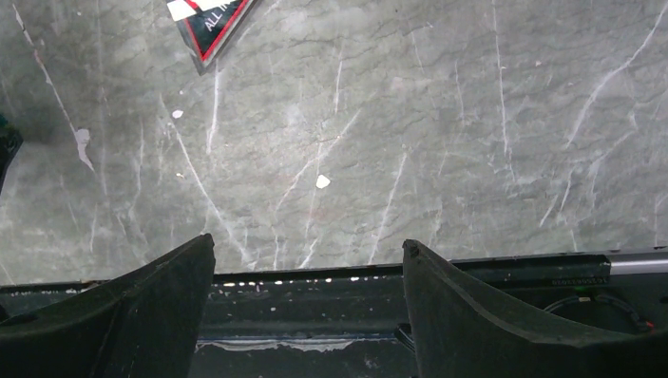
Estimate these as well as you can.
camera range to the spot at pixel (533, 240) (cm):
28
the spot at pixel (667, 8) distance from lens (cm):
21
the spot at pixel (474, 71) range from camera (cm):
24
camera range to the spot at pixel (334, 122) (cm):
26
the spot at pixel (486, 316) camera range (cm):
8
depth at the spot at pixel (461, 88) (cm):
24
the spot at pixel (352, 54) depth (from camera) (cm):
24
